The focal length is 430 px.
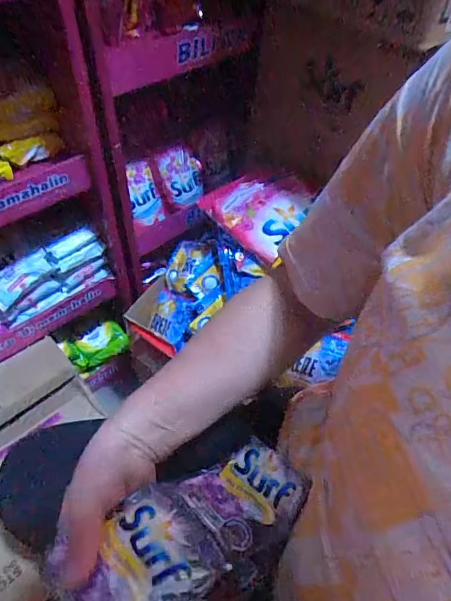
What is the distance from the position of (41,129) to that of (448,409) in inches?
23.68

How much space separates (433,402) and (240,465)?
0.789ft

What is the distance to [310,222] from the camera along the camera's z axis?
0.33 m

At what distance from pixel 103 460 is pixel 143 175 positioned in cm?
51.4

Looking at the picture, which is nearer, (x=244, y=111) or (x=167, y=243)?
(x=244, y=111)

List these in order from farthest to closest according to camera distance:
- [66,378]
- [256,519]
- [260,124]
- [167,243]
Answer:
[167,243] → [260,124] → [66,378] → [256,519]

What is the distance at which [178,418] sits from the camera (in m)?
0.37

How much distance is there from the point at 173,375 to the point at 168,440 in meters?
0.06

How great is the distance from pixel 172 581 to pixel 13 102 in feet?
1.81

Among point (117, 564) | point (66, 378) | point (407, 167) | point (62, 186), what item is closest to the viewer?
point (407, 167)

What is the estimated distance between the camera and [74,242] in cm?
68.1

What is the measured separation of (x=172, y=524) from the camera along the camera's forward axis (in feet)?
1.03

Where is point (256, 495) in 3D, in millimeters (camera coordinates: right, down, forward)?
(26, 161, 358)

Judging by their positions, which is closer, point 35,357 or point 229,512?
point 229,512

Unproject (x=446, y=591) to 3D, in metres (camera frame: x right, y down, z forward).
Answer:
(0.086, 0.113, 0.169)

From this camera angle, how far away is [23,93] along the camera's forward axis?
21.01 inches

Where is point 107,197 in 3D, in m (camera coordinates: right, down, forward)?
(-0.182, -0.159, 0.670)

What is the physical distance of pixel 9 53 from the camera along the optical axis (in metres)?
0.48

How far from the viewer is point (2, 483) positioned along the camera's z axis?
0.42 meters

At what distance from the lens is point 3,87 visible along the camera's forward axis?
1.709 ft

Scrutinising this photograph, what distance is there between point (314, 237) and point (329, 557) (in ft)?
0.72

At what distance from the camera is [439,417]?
0.593 feet

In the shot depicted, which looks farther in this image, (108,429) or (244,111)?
(244,111)
